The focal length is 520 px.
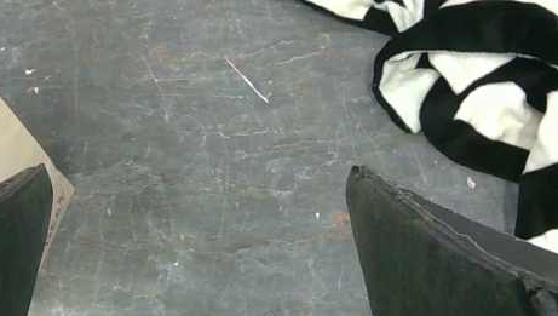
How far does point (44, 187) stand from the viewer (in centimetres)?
13.5

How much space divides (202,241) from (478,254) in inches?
15.67

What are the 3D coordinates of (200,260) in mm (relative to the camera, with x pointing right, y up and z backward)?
(-70, -90, -464)

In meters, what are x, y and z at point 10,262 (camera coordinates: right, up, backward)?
(-0.060, -0.023, -0.111)

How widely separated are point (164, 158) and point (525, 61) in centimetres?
33.1

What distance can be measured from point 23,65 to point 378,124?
373 mm

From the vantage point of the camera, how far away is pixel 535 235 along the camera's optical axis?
46.3cm

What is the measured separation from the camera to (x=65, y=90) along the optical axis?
0.516 metres

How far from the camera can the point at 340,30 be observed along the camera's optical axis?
0.562m

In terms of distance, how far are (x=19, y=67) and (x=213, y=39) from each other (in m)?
0.211

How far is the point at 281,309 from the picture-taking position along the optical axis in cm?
45.5

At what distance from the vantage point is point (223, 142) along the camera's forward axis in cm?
50.6

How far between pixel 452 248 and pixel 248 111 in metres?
0.435

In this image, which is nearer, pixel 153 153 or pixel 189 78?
pixel 153 153

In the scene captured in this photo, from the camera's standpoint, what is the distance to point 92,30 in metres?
0.544

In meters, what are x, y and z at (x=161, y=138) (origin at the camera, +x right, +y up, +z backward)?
(-0.115, 0.019, -0.503)

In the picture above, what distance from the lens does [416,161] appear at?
1.681 feet

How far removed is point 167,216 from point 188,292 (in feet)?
0.231

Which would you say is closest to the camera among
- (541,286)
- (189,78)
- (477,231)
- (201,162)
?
(541,286)

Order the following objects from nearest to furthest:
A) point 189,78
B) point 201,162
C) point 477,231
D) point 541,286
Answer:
point 541,286, point 477,231, point 201,162, point 189,78

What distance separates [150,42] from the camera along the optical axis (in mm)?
542

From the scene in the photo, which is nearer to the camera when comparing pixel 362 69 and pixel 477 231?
pixel 477 231

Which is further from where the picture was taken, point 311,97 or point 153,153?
point 311,97
